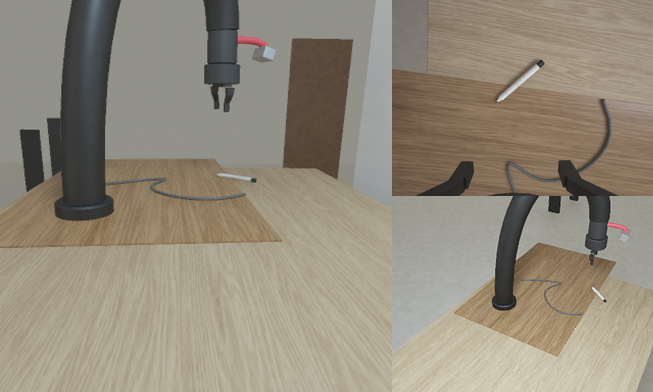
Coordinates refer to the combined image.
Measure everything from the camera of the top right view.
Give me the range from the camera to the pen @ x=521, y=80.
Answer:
Around 9.5 inches.
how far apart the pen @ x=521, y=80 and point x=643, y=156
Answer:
Around 10.5 inches.
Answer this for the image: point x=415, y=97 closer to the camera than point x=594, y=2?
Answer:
No.
